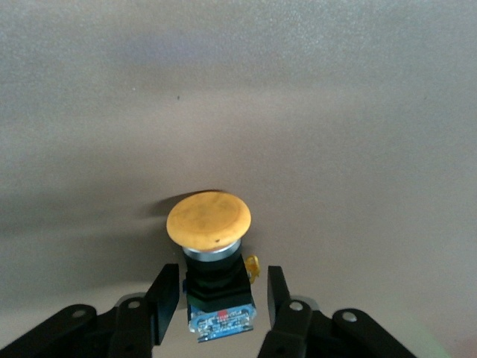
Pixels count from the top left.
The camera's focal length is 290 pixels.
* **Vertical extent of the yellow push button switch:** 29 mm
